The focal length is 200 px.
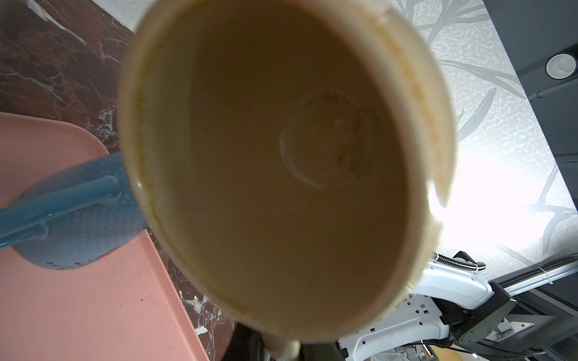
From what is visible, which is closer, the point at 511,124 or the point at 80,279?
the point at 80,279

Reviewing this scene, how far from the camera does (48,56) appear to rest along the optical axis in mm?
248

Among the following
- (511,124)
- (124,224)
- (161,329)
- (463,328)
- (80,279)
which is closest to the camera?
(124,224)

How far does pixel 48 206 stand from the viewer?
128 mm

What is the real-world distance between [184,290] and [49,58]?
12.76 inches

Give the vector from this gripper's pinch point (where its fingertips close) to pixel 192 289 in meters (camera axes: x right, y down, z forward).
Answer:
(-0.144, 0.105, 0.213)

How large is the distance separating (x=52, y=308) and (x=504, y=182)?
1.013 meters

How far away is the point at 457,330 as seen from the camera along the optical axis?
1.161 ft

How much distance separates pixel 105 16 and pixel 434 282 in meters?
0.710

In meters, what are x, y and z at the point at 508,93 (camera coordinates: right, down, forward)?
(0.695, -0.254, 0.636)

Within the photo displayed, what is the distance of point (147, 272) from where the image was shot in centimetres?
24.8

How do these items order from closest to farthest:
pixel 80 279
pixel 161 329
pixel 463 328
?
1. pixel 80 279
2. pixel 161 329
3. pixel 463 328

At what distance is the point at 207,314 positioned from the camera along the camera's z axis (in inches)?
12.37

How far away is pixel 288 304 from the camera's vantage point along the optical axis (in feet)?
0.235

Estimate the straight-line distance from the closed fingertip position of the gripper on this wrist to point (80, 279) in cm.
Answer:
21.4

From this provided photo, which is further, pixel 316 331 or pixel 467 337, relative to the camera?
pixel 467 337

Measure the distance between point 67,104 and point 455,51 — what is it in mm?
954

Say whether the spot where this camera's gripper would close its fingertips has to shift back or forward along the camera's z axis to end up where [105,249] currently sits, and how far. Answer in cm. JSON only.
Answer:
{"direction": "forward", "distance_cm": 8.1}

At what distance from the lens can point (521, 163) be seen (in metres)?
0.641

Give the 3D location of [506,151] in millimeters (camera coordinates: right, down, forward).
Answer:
(696, -85, 645)

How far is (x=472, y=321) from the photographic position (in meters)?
0.338

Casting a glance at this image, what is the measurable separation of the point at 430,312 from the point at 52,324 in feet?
1.667

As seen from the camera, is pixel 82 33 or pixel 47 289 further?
pixel 82 33

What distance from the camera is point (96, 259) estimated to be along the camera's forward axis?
18.5 centimetres

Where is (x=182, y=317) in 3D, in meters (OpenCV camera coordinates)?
(-0.135, 0.165, 0.260)

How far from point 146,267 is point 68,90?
0.748 ft

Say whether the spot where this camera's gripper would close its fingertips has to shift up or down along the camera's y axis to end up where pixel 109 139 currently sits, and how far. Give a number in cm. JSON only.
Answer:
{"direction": "up", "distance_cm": 10.3}
